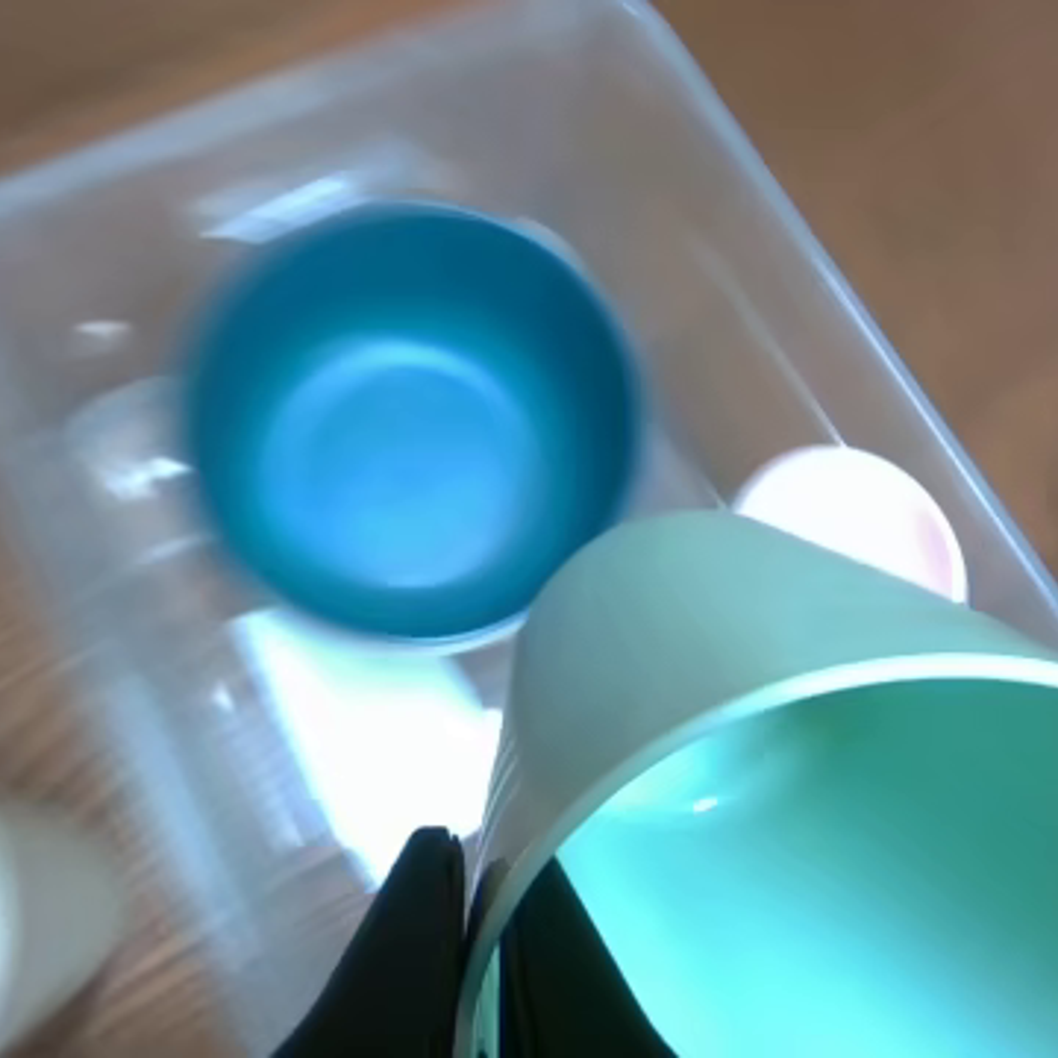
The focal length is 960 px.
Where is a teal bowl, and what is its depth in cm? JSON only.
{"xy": [412, 386], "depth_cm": 40.4}
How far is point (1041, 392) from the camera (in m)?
0.482
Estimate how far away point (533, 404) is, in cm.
40.2
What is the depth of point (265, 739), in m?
0.392
